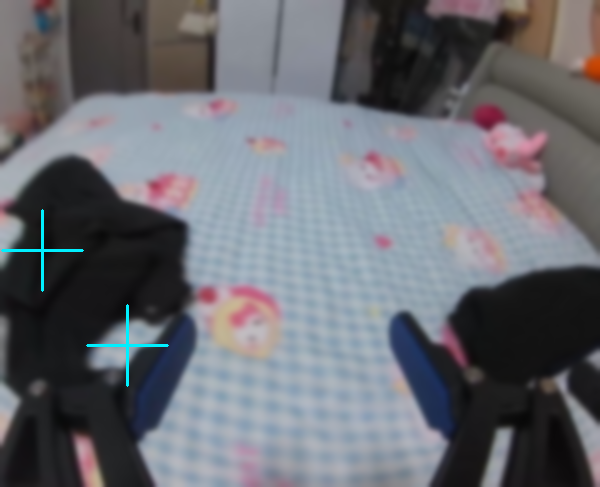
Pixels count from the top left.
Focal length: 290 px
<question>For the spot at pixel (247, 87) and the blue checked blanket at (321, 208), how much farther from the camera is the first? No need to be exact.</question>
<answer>Approximately 1072 millimetres</answer>
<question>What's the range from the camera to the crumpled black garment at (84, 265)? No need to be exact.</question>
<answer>Approximately 324 millimetres</answer>
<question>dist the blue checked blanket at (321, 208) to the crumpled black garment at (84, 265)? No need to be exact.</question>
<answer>Approximately 442 millimetres</answer>
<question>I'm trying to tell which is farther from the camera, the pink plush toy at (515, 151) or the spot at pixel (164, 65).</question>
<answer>The spot at pixel (164, 65)</answer>
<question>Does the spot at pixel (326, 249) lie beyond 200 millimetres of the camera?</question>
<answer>Yes</answer>
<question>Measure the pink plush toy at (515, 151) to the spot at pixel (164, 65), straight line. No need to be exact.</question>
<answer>Approximately 1989 millimetres</answer>
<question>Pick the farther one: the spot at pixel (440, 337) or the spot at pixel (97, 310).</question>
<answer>The spot at pixel (440, 337)</answer>
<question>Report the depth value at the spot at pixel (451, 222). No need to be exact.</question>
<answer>Approximately 574 millimetres</answer>
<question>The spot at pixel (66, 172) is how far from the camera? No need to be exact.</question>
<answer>Approximately 503 millimetres</answer>
